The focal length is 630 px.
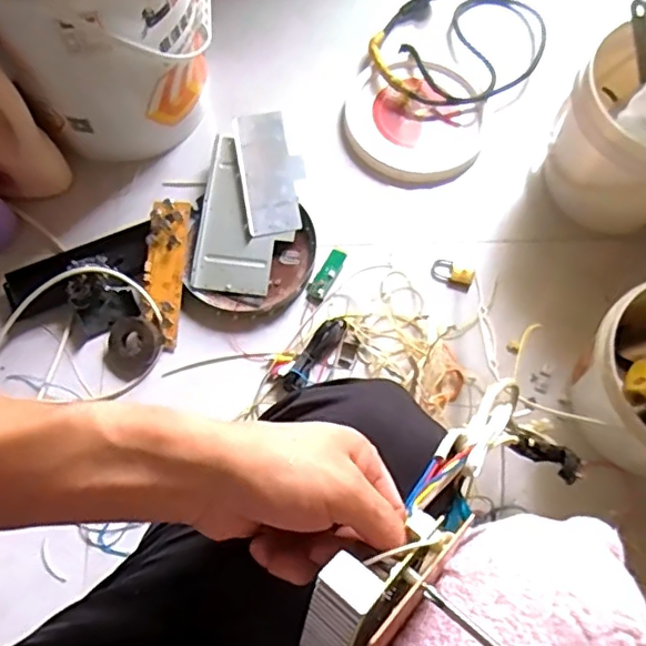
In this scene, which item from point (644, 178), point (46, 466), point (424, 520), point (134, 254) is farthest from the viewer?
point (134, 254)

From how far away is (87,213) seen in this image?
0.953 m

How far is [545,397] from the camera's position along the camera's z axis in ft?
2.747

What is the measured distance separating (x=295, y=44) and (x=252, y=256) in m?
0.382

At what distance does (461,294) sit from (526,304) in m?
0.095

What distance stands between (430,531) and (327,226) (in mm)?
629

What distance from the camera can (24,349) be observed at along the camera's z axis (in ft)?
2.778

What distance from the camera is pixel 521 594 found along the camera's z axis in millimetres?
352

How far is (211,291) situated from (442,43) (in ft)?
1.935

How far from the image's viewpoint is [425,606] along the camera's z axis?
37.5 centimetres

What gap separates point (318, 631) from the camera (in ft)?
1.104

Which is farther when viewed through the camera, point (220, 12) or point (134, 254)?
point (220, 12)

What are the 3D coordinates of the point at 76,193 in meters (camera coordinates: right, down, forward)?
(-0.373, -0.196, 0.948)

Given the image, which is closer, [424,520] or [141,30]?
[424,520]

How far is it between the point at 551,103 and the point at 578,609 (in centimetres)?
90.7

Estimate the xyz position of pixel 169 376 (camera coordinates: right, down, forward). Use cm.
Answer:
(-20.6, 7.2, 84.0)

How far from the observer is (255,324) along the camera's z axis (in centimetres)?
86.6

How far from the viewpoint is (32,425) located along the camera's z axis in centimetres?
29.0

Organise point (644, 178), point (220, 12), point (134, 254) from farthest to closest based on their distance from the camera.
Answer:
point (220, 12), point (134, 254), point (644, 178)

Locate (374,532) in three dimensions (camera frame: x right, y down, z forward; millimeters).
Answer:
(26, 106, 317)

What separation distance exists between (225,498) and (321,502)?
0.045 m

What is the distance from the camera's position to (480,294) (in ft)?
2.871

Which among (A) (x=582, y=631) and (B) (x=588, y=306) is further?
(B) (x=588, y=306)
